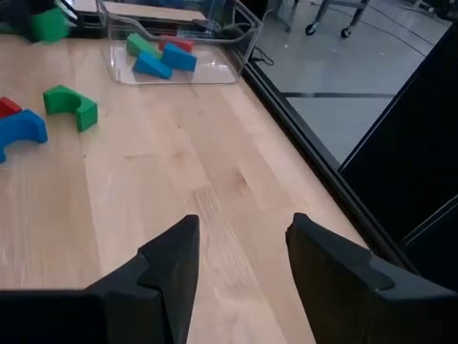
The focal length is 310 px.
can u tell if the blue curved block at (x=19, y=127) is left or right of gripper left
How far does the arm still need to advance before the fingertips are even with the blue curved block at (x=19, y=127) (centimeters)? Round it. 24 cm
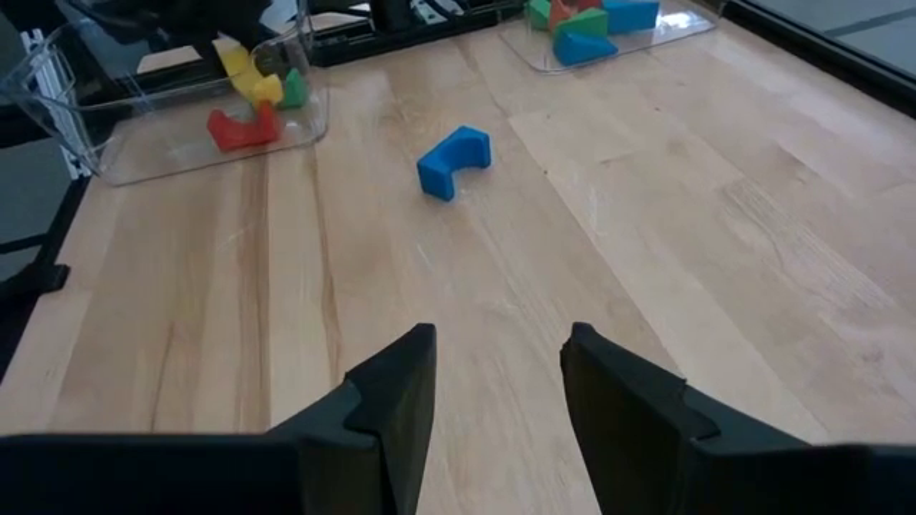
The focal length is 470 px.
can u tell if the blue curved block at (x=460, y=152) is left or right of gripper left
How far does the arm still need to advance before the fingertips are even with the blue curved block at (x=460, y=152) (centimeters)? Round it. 30 cm
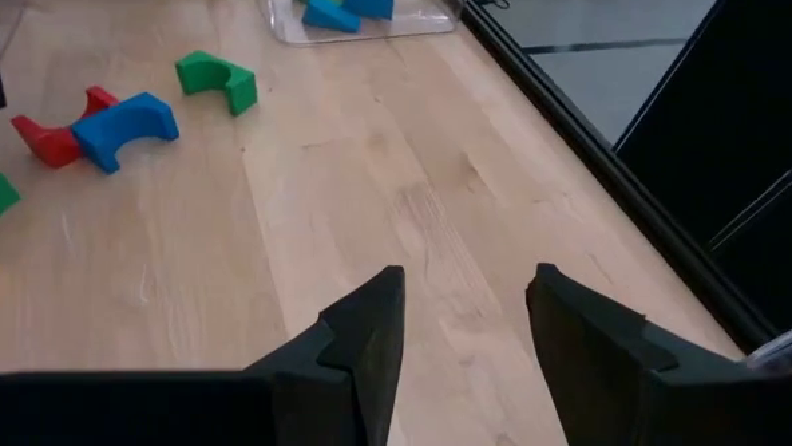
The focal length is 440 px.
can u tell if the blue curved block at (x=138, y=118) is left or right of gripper left
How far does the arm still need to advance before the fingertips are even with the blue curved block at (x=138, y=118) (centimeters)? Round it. 24 cm
